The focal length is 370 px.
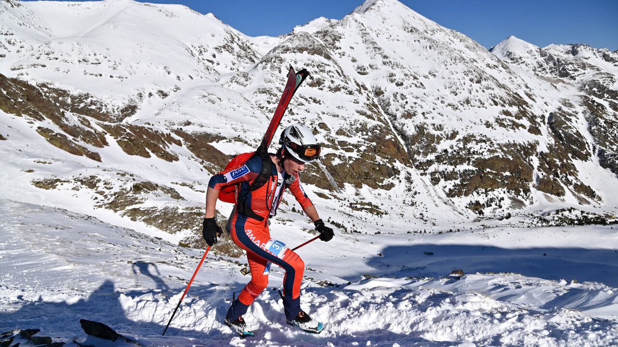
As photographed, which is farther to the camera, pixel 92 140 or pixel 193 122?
pixel 193 122

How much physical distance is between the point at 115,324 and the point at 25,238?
742 cm

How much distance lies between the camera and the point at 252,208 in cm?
571

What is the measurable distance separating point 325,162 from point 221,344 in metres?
55.2

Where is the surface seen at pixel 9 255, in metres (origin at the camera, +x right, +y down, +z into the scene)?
(-7.80, 2.15, 9.55)

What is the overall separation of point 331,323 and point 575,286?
547 centimetres

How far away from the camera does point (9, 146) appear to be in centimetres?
2452

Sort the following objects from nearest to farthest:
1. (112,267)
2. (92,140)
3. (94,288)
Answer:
(94,288)
(112,267)
(92,140)

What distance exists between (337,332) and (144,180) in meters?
22.9

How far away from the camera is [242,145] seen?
52.4m

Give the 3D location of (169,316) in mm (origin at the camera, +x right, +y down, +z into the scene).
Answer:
(-2433, 2483, 6379)

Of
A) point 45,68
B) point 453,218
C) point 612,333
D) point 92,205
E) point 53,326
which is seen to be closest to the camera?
point 612,333

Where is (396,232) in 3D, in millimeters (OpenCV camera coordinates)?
(9429, 6347, 39656)

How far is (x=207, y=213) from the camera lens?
555cm

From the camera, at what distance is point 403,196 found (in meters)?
60.2

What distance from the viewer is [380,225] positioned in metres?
43.2

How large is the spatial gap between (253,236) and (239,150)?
152ft

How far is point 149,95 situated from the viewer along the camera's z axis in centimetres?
6850

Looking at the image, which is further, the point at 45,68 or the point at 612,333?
the point at 45,68

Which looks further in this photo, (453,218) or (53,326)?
(453,218)

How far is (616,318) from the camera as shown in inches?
212

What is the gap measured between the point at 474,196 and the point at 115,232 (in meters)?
60.3

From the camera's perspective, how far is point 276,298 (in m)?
6.79
